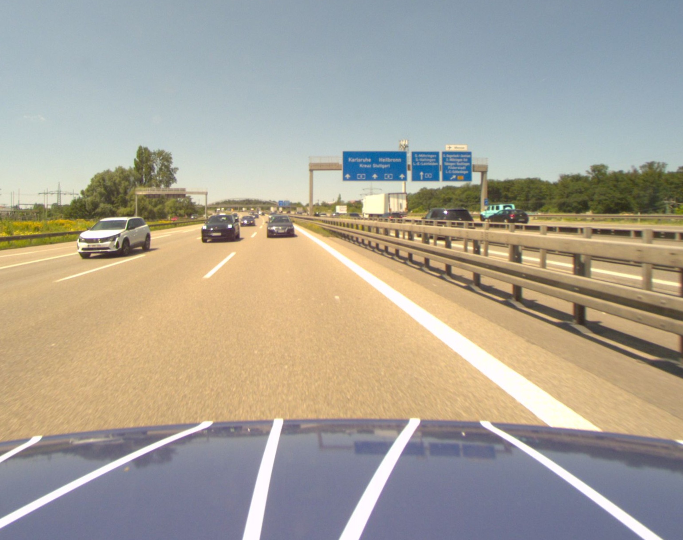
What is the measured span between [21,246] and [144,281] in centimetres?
1955

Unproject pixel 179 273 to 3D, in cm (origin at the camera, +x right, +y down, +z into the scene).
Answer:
(-472, 13, 1114)

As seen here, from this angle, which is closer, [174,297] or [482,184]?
[174,297]

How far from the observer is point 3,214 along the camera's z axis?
30922 mm

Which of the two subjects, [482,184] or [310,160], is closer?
[310,160]

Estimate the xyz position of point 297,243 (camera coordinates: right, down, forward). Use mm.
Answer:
(-2489, -1449, 21628)

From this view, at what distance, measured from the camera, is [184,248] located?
63.4ft

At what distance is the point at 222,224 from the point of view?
74.9ft

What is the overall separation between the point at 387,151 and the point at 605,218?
88.7 ft

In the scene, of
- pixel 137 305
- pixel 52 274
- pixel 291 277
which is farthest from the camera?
pixel 52 274

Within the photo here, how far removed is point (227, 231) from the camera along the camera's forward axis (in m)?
22.1

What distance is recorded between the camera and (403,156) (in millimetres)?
56295

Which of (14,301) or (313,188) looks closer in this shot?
(14,301)

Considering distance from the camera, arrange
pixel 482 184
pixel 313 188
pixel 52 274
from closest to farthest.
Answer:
pixel 52 274, pixel 313 188, pixel 482 184

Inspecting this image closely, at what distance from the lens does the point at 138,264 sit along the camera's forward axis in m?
13.4

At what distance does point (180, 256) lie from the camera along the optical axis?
52.2ft

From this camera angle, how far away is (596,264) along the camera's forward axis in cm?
498

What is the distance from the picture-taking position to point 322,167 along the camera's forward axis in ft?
181

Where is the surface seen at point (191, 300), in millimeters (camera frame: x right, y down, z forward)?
(-2972, 608, 7709)

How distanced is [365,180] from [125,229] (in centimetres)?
4260

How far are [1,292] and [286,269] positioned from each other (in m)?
7.29

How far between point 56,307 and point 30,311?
0.44m

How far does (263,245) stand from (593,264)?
55.8ft
